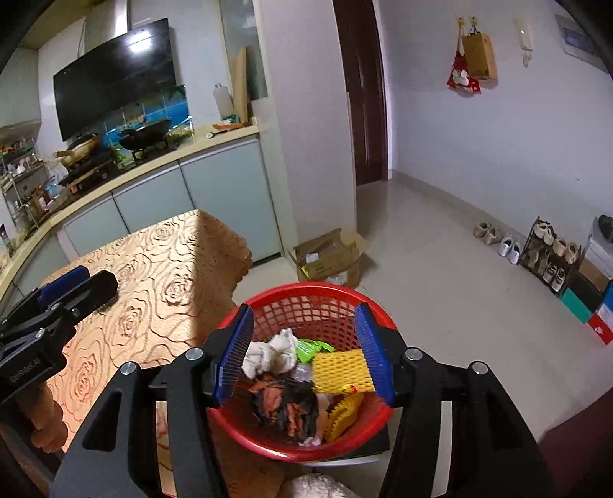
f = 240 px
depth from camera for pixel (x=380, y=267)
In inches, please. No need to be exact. Approximately 49 inches
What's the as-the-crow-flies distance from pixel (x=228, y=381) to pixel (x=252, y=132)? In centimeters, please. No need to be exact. Approximately 109 centimeters
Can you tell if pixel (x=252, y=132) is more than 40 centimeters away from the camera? Yep
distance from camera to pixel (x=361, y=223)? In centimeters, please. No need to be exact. Approximately 162 centimeters
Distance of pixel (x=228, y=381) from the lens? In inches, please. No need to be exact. Approximately 3 inches
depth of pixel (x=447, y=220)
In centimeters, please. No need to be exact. Approximately 153 centimeters
